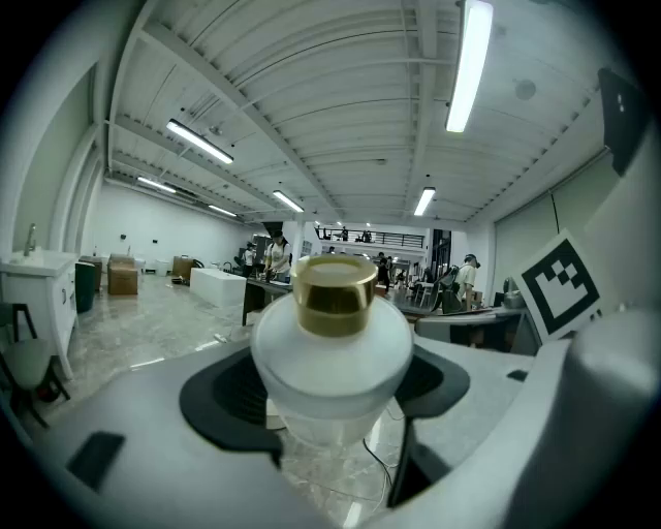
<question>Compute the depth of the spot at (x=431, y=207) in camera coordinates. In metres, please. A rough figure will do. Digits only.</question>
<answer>3.50</answer>
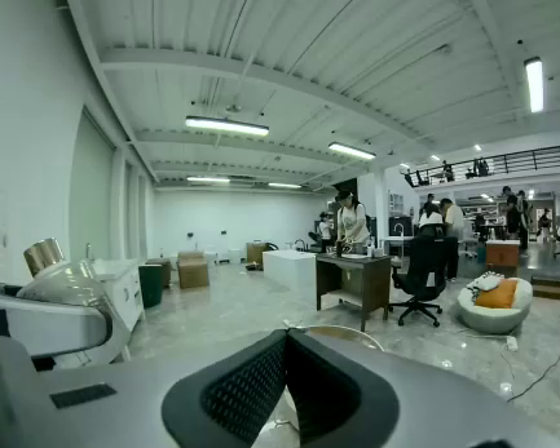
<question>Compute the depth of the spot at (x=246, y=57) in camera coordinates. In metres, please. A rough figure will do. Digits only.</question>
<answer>1.73</answer>
